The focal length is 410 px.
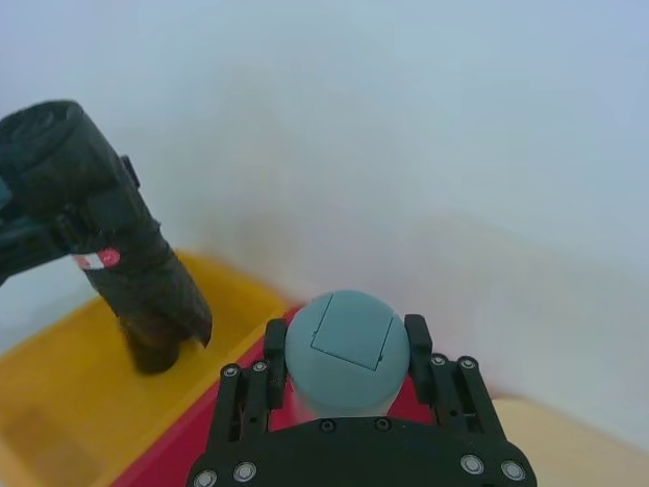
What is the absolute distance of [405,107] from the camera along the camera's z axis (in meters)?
0.269

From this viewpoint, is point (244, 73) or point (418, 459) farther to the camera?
point (244, 73)

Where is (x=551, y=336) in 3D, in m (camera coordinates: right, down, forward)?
(0.162, 0.067, 0.288)

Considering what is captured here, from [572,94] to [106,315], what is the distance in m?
0.455

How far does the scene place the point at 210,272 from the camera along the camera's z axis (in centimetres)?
46.6

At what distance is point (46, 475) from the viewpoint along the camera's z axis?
1.138 ft

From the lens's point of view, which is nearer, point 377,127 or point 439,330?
point 377,127

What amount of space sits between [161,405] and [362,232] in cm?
26.1

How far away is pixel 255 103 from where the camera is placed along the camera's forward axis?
341 mm

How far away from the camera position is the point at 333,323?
15.4 cm

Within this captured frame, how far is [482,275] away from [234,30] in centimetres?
26.6

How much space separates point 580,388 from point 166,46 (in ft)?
1.451

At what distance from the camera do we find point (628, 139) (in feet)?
0.683

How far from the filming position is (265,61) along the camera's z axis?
1.035 ft

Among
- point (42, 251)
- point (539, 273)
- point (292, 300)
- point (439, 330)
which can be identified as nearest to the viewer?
point (42, 251)

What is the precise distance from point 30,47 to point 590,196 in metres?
0.617

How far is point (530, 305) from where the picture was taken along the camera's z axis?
28.6cm

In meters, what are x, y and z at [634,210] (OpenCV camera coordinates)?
(0.171, -0.018, 0.221)

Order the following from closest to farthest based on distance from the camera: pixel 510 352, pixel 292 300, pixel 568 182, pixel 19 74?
pixel 568 182 < pixel 510 352 < pixel 292 300 < pixel 19 74

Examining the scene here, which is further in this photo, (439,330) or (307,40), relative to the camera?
(439,330)

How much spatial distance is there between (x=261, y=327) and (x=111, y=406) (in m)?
0.166

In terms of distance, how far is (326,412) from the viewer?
14.8 cm

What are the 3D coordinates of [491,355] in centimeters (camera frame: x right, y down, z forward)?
(13.4, 9.0, 32.7)
